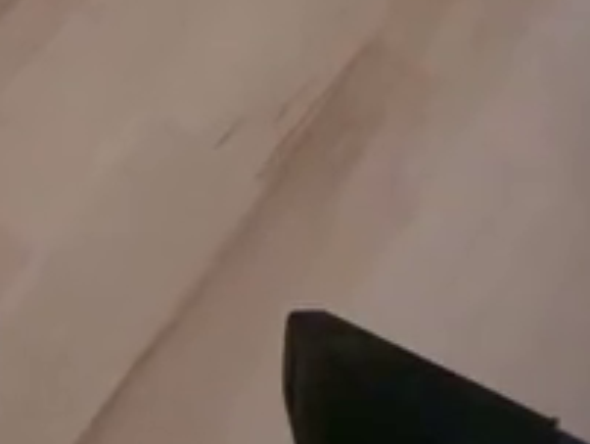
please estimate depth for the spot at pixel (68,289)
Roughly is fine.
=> Around 0.29 meters
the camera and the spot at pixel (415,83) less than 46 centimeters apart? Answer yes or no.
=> Yes
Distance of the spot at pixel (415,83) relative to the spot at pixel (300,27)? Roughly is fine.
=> Around 0.04 meters
